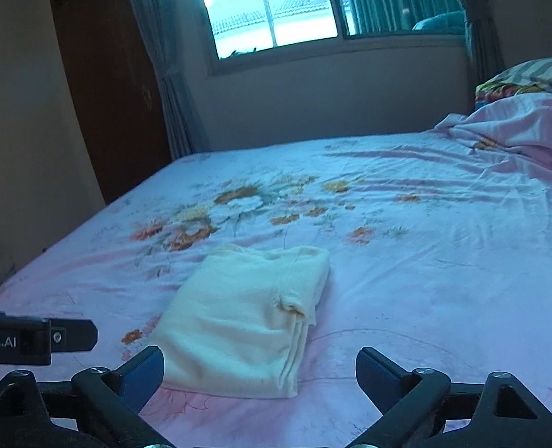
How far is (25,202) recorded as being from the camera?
212.4 cm

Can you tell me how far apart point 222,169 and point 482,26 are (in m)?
1.647

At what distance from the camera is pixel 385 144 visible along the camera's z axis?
1164 mm

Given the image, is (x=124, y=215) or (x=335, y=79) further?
(x=335, y=79)

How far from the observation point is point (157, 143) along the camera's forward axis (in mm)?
2382

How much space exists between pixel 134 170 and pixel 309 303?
2.493 m

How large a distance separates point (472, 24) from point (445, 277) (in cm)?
182.2

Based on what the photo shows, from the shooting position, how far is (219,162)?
4.559 ft

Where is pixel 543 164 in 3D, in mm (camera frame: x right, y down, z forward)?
(667, -172, 684)

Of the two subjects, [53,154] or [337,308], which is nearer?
[337,308]

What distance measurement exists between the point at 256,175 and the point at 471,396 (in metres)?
1.038

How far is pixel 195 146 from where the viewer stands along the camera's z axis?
221.7 centimetres

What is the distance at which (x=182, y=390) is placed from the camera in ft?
1.113

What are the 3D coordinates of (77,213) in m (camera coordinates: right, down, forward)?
(-1.652, -0.131, 2.619)

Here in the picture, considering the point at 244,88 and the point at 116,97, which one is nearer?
the point at 244,88

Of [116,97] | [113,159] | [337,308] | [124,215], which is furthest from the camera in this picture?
[113,159]

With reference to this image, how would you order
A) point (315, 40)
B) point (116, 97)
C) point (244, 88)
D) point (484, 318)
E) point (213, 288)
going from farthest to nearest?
point (116, 97), point (244, 88), point (315, 40), point (213, 288), point (484, 318)

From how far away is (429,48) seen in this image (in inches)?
67.68

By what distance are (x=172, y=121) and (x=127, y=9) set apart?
3.152 ft

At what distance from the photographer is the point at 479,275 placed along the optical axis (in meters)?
0.425

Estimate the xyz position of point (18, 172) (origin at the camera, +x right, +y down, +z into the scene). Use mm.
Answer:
(-1870, -442, 2060)

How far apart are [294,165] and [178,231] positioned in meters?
0.485

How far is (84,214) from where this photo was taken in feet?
8.798
